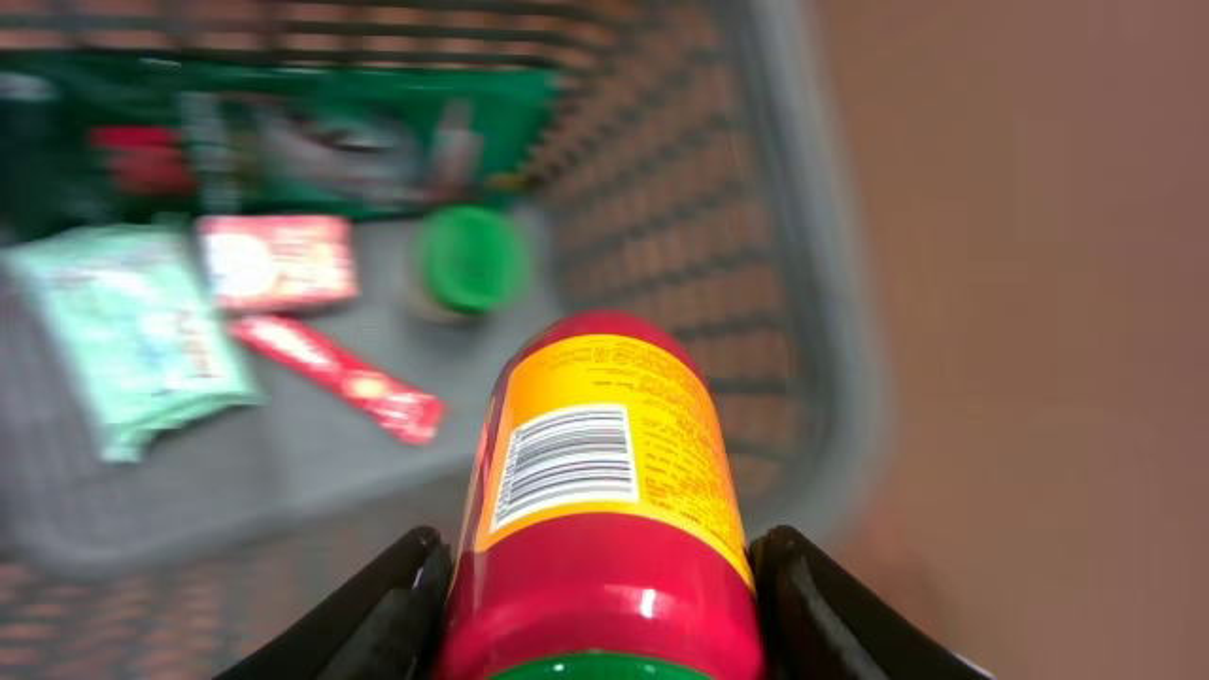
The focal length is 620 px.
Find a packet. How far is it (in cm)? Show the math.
Position in the image: (106, 280)
Edges: (85, 229), (179, 425)
Apparent span = √((179 − 85)² + (425 − 229)²) = 217 px
Real span ≈ 11.9 cm
Depth = focal length × real span ÷ apparent span = 620 × 11.9 ÷ 217 = 34.0 cm
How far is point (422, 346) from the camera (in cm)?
43.1
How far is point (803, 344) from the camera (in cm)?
30.9
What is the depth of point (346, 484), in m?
0.399
